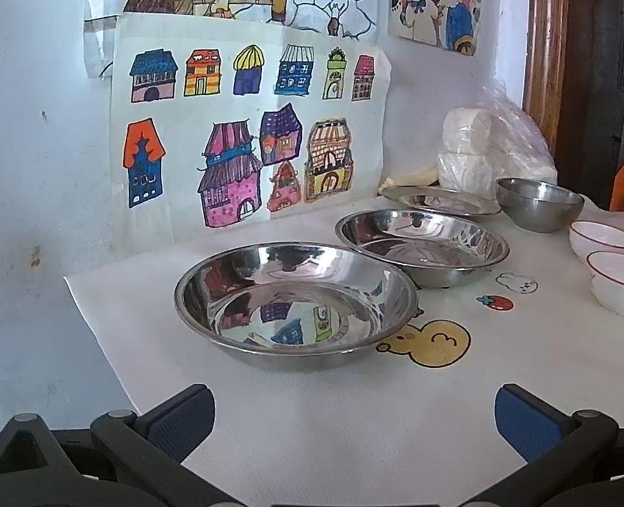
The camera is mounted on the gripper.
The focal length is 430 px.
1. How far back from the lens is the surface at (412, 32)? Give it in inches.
around 22.4 in
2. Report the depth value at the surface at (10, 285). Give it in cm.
around 32.3 cm
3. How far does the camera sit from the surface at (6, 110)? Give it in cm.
around 28.1 cm
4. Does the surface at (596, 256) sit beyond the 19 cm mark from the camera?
yes
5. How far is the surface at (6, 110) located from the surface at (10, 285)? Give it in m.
around 0.151 m
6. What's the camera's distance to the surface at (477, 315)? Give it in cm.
around 32.0 cm
